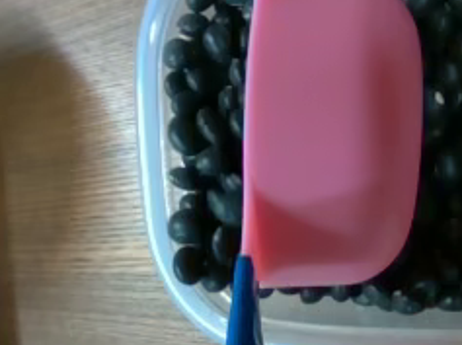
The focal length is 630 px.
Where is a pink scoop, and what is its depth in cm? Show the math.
Position in the image: (332, 82)
Endpoints: (244, 127), (419, 134)
Size in the image = sqrt((419 - 244)^2 + (134 - 127)^2) = 175 px
Real size: about 3.7 cm
Distance = focal length * real size / size in the image = 630 * 3.7 / 175 = 13.3 cm
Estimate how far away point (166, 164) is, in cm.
17.0
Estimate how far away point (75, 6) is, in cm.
28.9
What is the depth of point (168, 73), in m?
0.163
